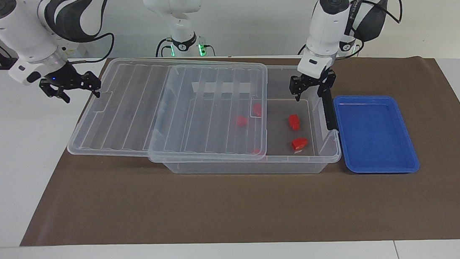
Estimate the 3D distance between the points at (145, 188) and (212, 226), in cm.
27.0
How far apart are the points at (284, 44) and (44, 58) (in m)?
1.564
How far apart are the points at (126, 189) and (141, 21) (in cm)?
130.5
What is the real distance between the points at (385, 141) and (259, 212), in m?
0.548
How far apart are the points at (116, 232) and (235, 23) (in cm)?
144.1
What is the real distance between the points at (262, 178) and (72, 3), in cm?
73.4
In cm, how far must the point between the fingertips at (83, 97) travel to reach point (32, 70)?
20.7
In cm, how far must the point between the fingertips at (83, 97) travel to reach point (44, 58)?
22.1
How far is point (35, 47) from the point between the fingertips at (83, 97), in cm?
25.4
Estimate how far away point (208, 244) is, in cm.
77.7
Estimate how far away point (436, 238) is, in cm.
80.2
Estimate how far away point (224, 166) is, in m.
0.921
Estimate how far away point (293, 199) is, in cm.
86.3
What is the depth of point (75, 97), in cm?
108.5
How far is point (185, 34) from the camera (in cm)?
123.3
